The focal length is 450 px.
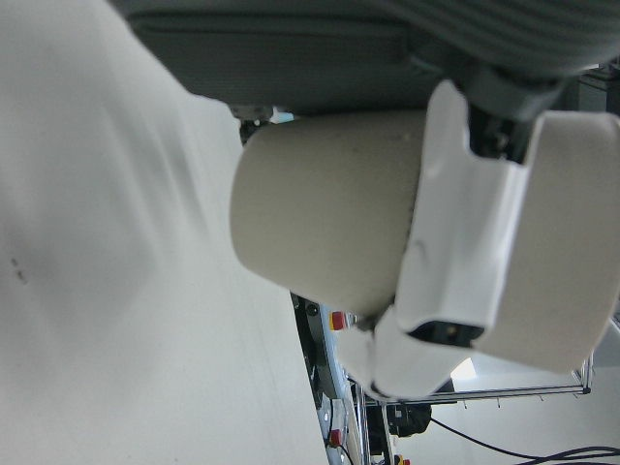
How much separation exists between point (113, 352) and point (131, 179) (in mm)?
89

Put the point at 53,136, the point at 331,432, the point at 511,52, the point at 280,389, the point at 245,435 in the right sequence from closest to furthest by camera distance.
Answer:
the point at 511,52
the point at 53,136
the point at 245,435
the point at 280,389
the point at 331,432

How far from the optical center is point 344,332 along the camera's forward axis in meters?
0.125

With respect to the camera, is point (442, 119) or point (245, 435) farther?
point (245, 435)

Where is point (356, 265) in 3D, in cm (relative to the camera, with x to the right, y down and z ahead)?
(1.0, 0.8, 10.5)

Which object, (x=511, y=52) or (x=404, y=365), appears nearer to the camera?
(x=511, y=52)

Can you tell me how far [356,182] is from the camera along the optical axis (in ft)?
0.336

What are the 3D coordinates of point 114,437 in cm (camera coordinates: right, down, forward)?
(-8.8, 9.3, 20.0)

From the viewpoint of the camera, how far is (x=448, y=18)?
6.1cm

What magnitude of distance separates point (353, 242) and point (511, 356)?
0.041 meters

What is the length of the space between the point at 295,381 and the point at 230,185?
245 millimetres

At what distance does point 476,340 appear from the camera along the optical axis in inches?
3.34

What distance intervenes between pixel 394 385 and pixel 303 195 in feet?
0.160

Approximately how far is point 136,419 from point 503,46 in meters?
0.223

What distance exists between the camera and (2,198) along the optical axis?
158mm

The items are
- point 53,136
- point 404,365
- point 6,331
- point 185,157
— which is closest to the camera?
point 404,365

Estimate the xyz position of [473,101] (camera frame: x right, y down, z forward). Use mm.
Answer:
(26, -21, 73)

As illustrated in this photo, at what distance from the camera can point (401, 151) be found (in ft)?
0.329

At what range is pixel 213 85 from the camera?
9.2 centimetres

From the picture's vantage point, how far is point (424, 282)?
0.082 meters

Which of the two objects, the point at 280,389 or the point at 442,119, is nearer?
the point at 442,119

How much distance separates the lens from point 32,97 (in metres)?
0.177

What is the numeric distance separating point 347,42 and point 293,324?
463 mm
